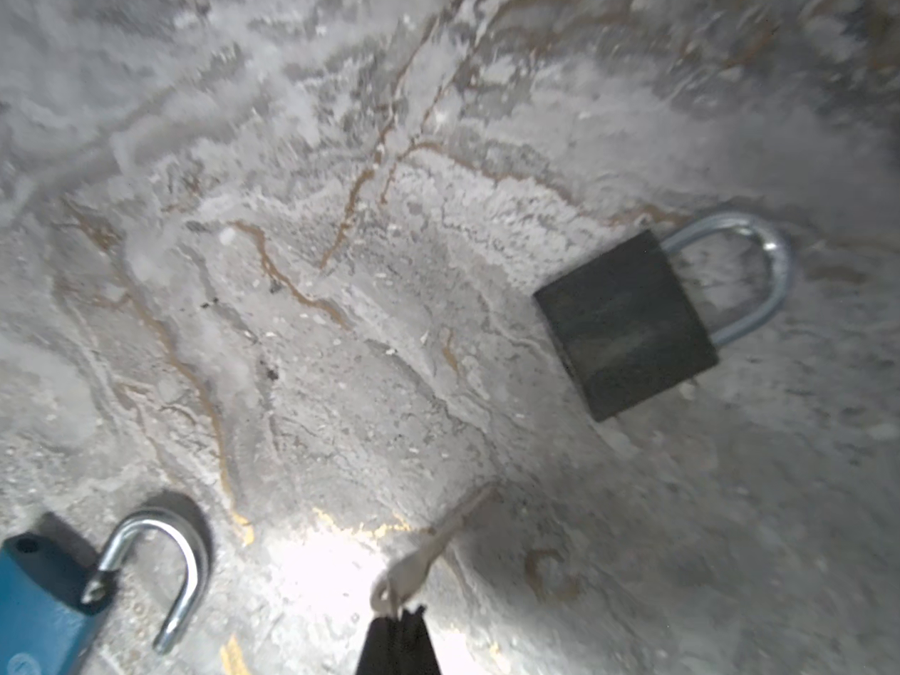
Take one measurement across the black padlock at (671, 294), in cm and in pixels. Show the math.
Real size: about 3.1 cm
Edge pixels: (639, 234), (710, 367)
Size in the image = sqrt((710 - 639)^2 + (367 - 234)^2) = 151 px
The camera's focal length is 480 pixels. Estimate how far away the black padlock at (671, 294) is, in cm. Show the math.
Depth = focal length * real size / size in the image = 480 * 3.1 / 151 = 9.9 cm
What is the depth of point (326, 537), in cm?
13.4
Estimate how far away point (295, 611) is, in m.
0.136
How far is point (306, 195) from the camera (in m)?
0.135
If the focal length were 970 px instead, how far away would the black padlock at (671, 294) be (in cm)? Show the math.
Depth = focal length * real size / size in the image = 970 * 3.1 / 151 = 19.9 cm
